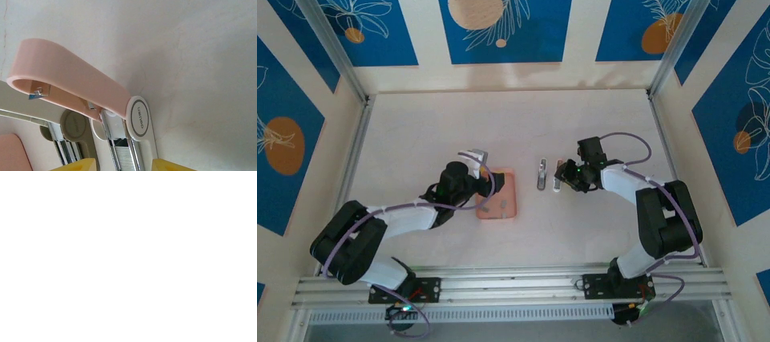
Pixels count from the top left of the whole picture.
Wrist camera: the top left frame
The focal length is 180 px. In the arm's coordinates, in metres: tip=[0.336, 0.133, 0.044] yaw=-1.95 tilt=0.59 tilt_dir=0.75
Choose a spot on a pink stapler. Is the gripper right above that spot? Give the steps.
Pink stapler: at (68, 78)
Going straight down, the gripper lands at: (139, 153)
Offset right in the image ≈ -0.008 m
Offset up in the image ≈ 0.047 m
Image right, in the arm's axes = (cos(yaw), sin(yaw)) = (cos(-1.95), sin(-1.95)) = (-0.370, -0.929)
Image up, in the arm's axes = (-sin(yaw), cos(yaw)) = (0.929, -0.370)
Move = offset right * image right + offset up * image up = -0.008 * (-0.370, -0.929) + 0.047 * (0.929, -0.370) = (0.047, -0.010) m
Goal = tip + move = (0.336, 0.133) + (0.047, -0.010) = (0.383, 0.123) m
Distance to move = sqrt(0.047^2 + (-0.010)^2) = 0.048 m
Lined up (within 0.02 m)? 0.048 >= 0.02, so no
